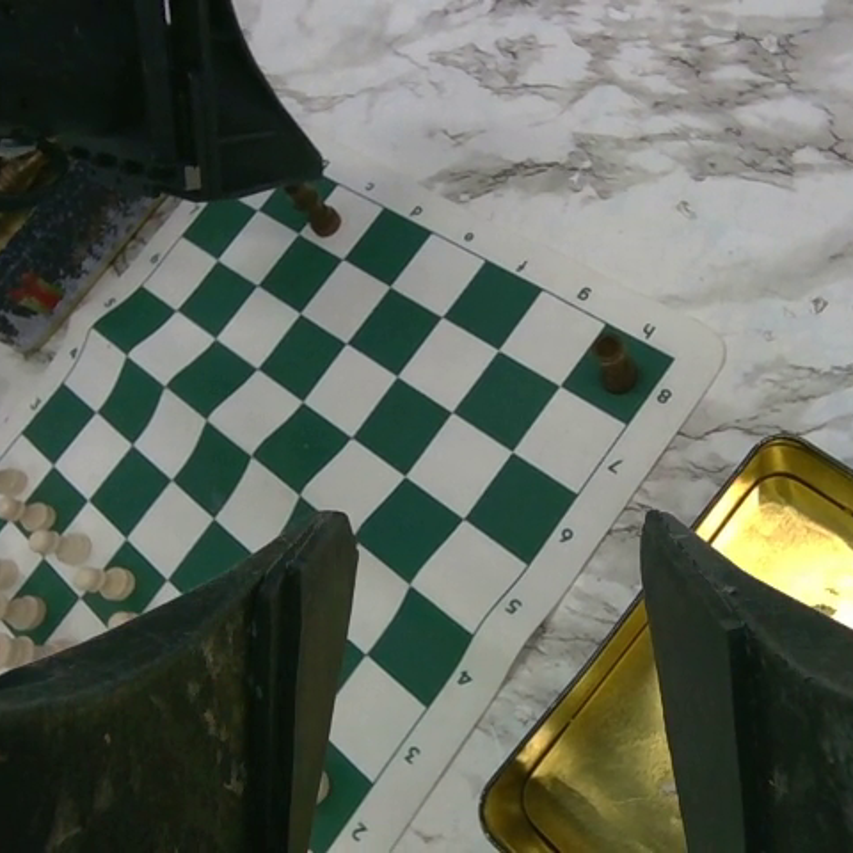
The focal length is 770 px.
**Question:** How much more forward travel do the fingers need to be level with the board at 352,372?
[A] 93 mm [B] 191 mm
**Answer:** B

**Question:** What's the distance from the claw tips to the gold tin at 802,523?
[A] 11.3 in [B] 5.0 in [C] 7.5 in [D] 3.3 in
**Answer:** C

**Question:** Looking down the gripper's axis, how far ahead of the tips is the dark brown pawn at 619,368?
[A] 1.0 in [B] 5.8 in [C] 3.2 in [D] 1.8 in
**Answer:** B

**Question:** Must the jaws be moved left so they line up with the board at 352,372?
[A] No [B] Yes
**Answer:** B

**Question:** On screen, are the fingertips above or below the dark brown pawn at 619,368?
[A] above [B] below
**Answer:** B

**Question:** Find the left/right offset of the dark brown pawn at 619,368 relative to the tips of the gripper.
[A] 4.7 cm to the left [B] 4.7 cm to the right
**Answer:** B

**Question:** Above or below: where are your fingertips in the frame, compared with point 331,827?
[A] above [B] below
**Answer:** A

